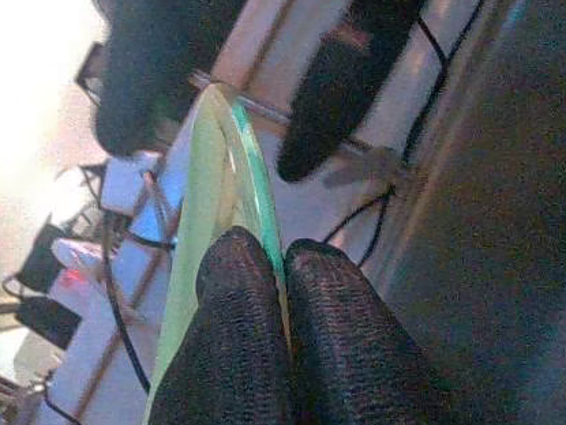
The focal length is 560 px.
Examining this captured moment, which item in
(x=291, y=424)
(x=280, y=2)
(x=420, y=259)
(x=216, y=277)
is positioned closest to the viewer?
(x=291, y=424)

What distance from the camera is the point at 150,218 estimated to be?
56.6cm

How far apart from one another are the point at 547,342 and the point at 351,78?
0.400 meters

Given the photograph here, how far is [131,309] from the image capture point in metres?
0.556

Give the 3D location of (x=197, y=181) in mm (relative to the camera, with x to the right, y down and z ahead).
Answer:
(-28, -10, 180)

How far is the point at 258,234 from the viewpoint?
0.107 metres

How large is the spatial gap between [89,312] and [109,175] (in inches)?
5.67

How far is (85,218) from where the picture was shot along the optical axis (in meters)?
0.647

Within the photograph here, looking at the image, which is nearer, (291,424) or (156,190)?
(291,424)

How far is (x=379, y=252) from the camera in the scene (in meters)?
0.555

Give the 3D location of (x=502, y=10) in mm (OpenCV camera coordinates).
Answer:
(212, -196, 551)

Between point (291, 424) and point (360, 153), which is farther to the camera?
point (360, 153)

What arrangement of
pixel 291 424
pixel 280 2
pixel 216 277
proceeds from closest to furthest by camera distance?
1. pixel 291 424
2. pixel 216 277
3. pixel 280 2

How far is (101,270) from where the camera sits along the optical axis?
0.573 m

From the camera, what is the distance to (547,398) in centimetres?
46.7

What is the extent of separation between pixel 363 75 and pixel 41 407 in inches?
20.04

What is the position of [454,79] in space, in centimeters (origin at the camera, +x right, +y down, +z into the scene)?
(17.8, -13.8, 58.7)

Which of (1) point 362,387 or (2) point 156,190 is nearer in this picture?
(1) point 362,387

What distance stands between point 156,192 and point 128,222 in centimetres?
4.4

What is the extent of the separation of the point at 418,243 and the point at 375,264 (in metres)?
0.052

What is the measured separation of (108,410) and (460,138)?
438 millimetres

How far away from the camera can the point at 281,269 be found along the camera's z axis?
0.094 m

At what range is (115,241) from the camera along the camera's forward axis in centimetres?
57.9
